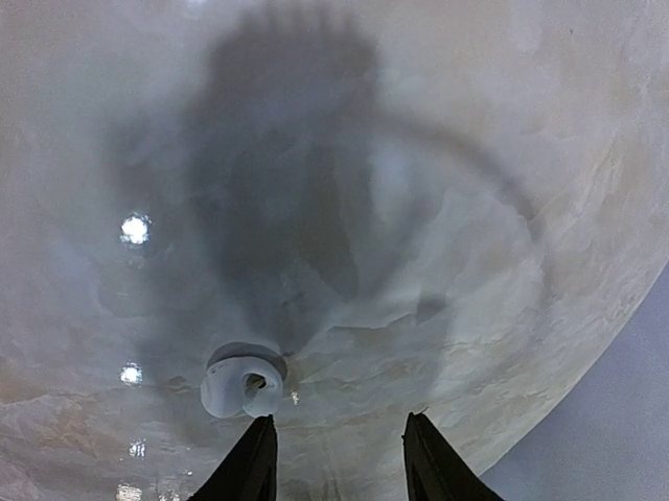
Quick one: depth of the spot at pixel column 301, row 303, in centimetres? Around 10.3 centimetres.
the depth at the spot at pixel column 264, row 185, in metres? Somewhere near 0.081 metres.
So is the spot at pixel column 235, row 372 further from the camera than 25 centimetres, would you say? No.
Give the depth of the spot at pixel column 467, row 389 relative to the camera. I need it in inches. It's about 6.2 inches away.
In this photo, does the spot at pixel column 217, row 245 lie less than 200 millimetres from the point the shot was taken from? Yes.
